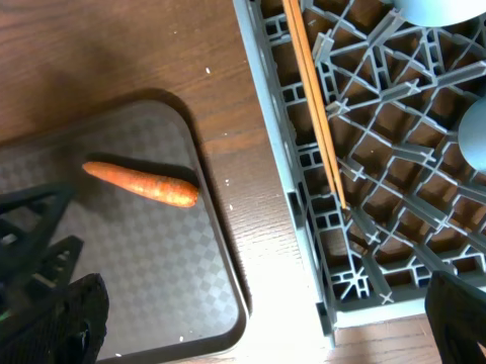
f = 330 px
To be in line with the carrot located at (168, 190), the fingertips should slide 3.8 inches left.
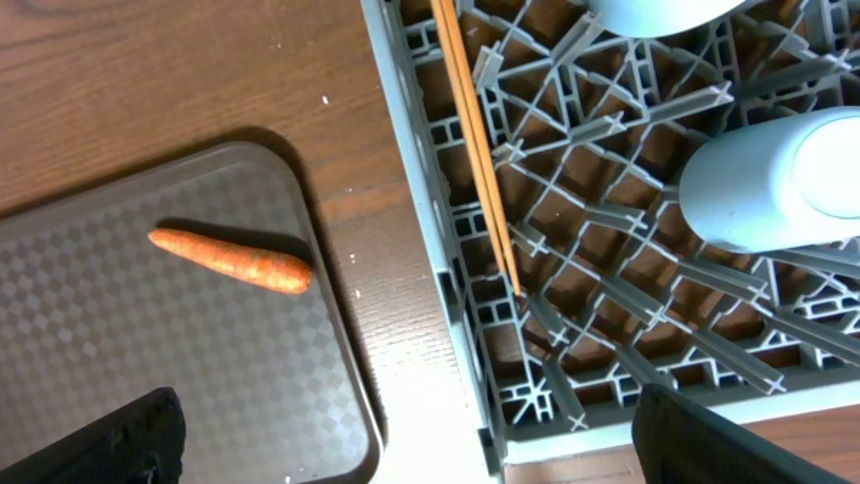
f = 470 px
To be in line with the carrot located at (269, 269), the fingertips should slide 3.8 inches left.
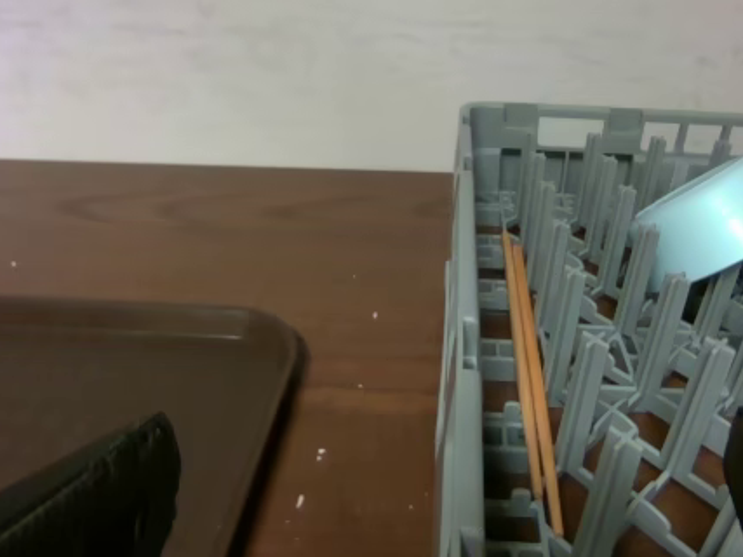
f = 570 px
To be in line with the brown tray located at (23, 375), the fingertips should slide 9.8 inches left.
